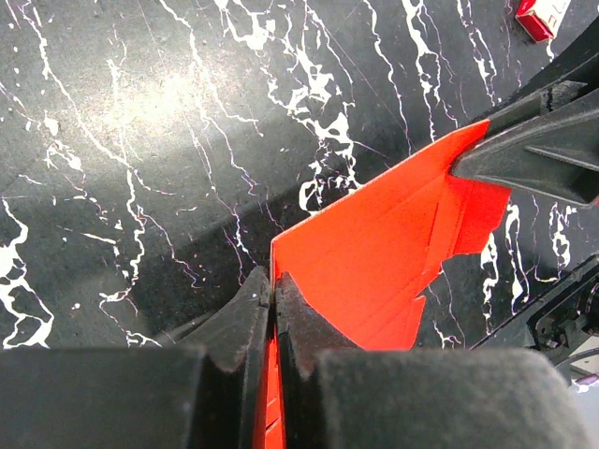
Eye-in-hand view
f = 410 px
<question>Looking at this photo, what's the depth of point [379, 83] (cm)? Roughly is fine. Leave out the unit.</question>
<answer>30</answer>
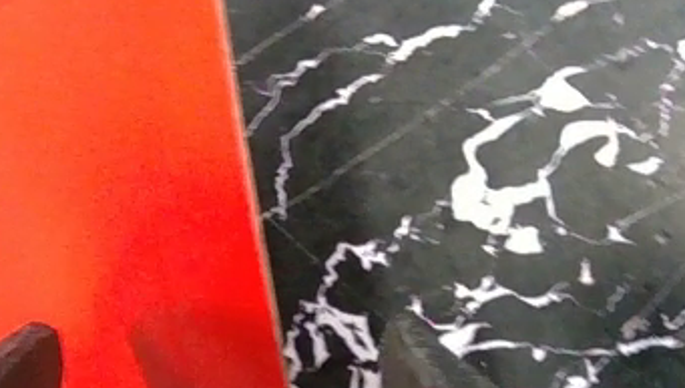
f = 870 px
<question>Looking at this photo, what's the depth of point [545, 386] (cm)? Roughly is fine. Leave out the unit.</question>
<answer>20</answer>
